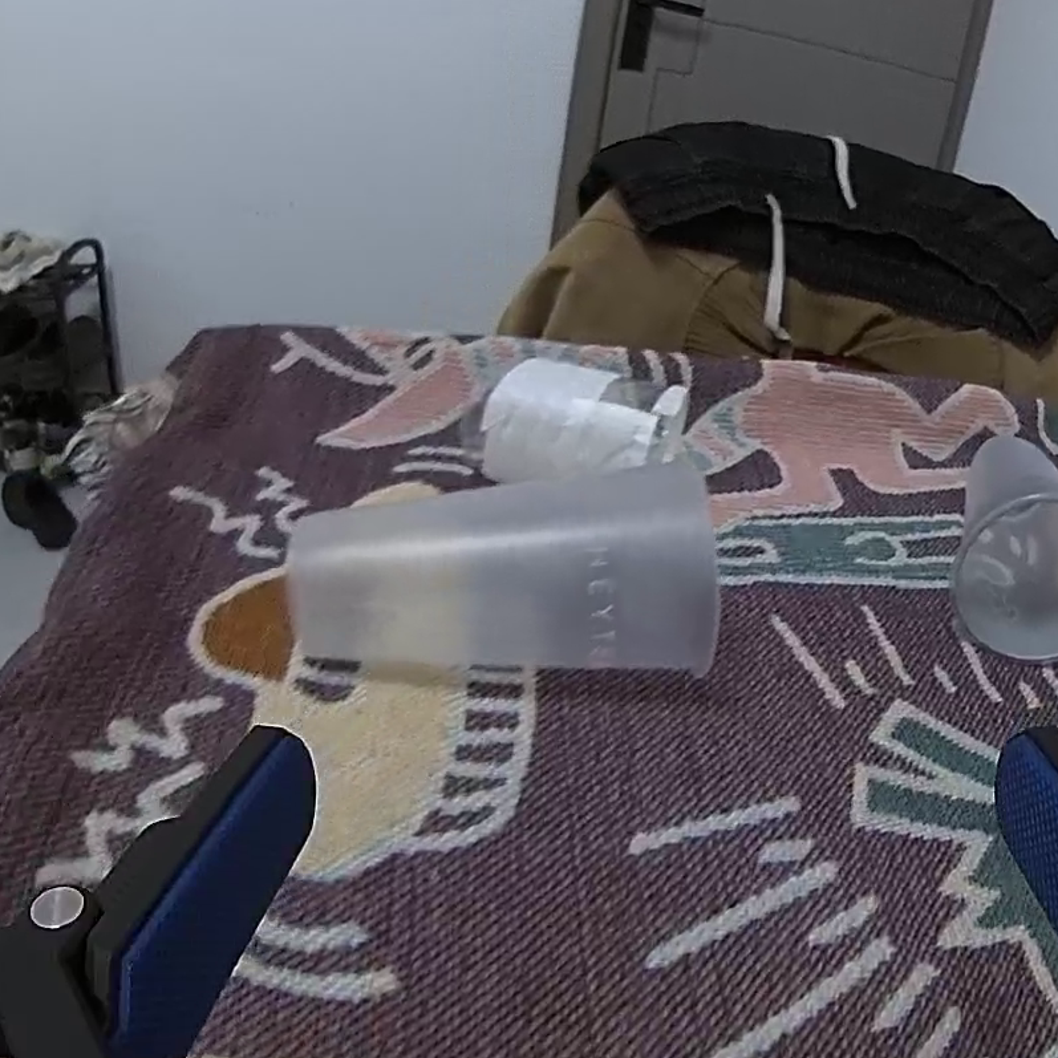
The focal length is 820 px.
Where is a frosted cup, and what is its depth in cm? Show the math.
Pixel: (602, 567)
Endpoints: (496, 486), (509, 666)
Apparent size = sqrt((509 - 496)**2 + (666 - 486)**2) = 180 px
Physical size ~ 6.6 cm
Distance = focal length * physical size / apparent size = 820 * 6.6 / 180 = 30.1 cm
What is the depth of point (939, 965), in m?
0.22
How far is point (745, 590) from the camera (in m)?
0.38
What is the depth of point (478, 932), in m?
0.21
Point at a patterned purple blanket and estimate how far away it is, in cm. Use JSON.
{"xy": [624, 981], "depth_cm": 20.7}
